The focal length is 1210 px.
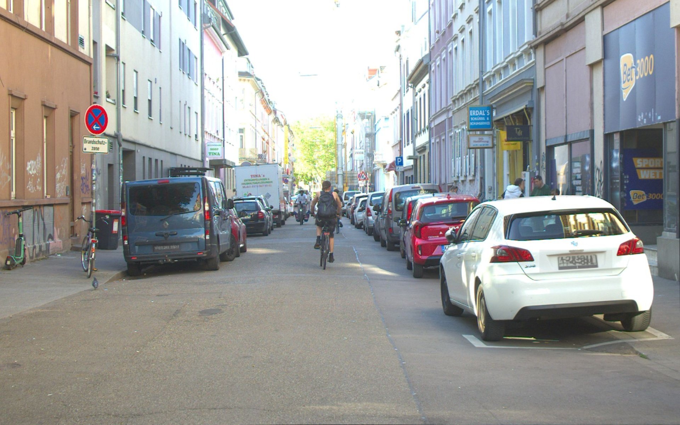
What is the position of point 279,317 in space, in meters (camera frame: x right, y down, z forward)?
(-0.70, 1.30, 14.50)

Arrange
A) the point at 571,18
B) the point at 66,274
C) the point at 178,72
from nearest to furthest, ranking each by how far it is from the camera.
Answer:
the point at 66,274 → the point at 571,18 → the point at 178,72

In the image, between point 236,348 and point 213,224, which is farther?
point 213,224

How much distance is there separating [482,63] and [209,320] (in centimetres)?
3157

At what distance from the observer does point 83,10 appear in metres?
31.7

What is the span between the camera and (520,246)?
483 inches

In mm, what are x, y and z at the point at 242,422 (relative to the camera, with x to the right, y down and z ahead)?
(-638, 1417, 8089)

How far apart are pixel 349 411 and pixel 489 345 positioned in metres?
4.20

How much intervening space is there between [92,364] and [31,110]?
52.7 ft

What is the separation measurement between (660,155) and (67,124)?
14299 mm

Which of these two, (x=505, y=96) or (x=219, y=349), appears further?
(x=505, y=96)

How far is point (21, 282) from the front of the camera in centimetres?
2133

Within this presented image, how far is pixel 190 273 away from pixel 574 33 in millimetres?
10151

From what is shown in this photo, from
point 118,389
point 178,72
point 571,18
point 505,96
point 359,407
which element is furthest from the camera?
point 178,72

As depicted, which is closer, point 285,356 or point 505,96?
point 285,356

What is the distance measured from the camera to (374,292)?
719 inches

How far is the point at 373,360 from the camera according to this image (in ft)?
36.2

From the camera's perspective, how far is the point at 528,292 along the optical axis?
12.1 m

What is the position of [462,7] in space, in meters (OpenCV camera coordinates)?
(5.36, -8.57, 52.09)

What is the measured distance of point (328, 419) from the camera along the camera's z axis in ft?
26.9

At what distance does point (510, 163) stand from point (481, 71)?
8.59m

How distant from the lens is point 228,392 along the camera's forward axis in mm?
9325

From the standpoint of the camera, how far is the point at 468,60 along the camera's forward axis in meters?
49.7
